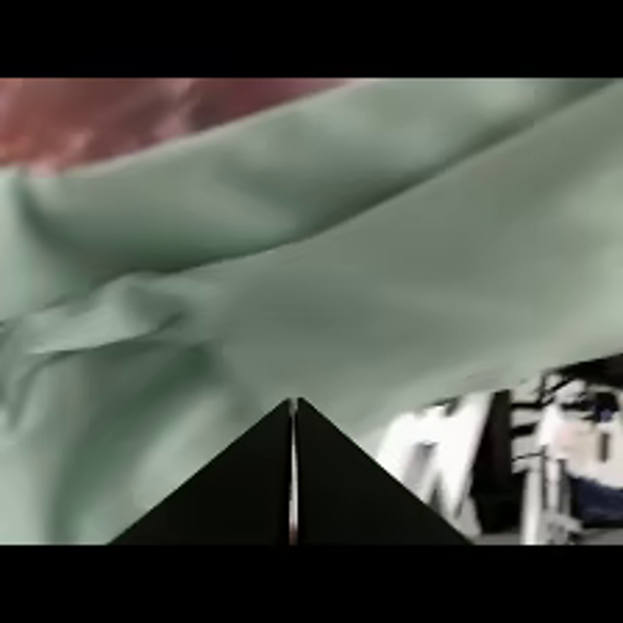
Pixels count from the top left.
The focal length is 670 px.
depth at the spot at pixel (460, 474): 83.0 cm
